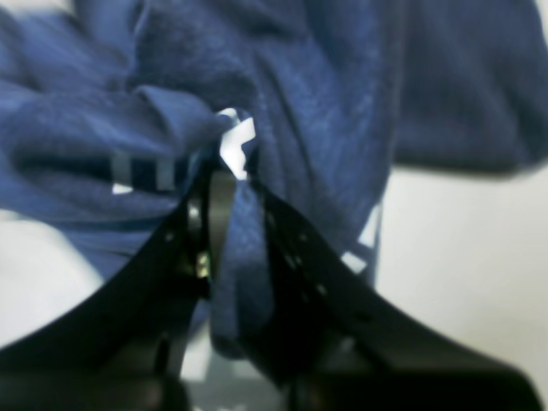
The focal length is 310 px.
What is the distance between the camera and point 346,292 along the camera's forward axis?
66 millimetres

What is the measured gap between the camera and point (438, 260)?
5.96 inches

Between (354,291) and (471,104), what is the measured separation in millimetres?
123

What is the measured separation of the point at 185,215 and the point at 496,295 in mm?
143

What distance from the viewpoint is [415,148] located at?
5.75 inches

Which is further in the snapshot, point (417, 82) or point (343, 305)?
point (417, 82)

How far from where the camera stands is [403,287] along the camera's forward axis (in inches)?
5.95

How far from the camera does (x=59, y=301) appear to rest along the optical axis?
0.548ft

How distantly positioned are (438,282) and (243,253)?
4.16 inches

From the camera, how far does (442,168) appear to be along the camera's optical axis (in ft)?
0.492

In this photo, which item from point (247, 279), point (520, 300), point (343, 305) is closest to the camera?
point (343, 305)

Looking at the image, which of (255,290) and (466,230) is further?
(466,230)

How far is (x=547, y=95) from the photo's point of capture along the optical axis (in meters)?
0.147

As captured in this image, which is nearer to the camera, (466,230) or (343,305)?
(343,305)

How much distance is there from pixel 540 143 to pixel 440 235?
5.9 centimetres

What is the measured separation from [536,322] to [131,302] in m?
0.169

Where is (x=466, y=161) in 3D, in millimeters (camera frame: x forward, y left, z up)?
(146, -86, 20)

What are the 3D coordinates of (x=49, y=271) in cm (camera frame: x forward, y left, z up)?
(17.0, 12.8, -3.8)

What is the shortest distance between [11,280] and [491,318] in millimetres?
251

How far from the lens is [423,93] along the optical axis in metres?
0.147

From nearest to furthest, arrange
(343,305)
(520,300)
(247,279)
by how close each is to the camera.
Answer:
(343,305) → (247,279) → (520,300)

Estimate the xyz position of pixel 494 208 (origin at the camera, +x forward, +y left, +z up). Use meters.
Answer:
(0.152, -0.102, -0.001)

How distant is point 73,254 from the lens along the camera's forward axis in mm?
171
